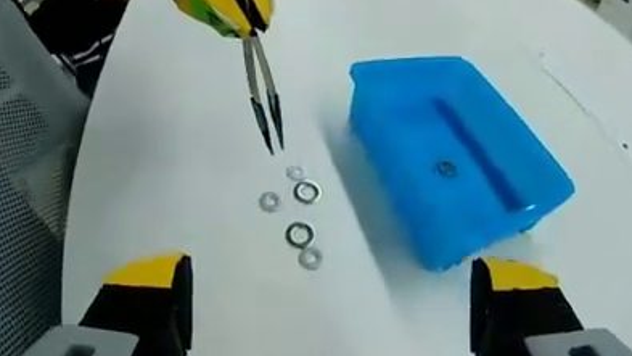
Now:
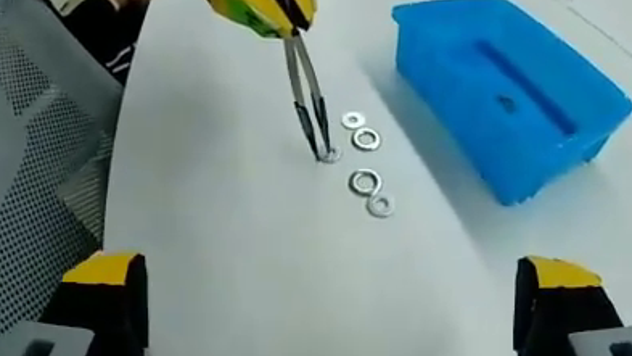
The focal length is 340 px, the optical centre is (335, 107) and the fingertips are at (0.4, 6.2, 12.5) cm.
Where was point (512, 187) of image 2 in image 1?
[438, 255]
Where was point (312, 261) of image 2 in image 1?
[245, 300]
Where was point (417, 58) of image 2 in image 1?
[369, 118]
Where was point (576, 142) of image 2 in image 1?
[511, 214]
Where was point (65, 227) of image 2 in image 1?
[30, 231]
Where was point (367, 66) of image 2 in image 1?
[322, 116]
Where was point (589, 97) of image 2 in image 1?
[532, 172]
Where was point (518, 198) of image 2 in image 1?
[443, 266]
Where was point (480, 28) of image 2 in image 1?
[437, 87]
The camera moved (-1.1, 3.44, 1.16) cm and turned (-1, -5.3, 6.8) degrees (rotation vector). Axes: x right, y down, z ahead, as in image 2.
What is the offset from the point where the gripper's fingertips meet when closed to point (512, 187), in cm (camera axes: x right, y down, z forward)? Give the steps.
Same point in image 1: (438, 255)
Lens distortion: too large to triangulate
Depth ≈ 17.1 cm
Right of the camera ≈ 10.1 cm
Down from the camera ≈ 4.5 cm
Offset = (right, down, depth) - fingertips = (10.1, 4.5, 17.1) - (0.4, 6.2, 12.5) = (9.7, -1.7, 4.6) cm
If I closed now, would that point be between the fingertips? no
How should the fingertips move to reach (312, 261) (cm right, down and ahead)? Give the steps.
Same point in image 1: (245, 300)
Lens distortion: too large to triangulate
Depth ≈ 16.2 cm
Right of the camera ≈ -1.2 cm
Down from the camera ≈ 7.9 cm
Offset = (right, down, depth) - fingertips = (-1.2, 7.9, 16.2) - (0.4, 6.2, 12.5) = (-1.6, 1.7, 3.7) cm
If I closed now, would that point be between the fingertips? no
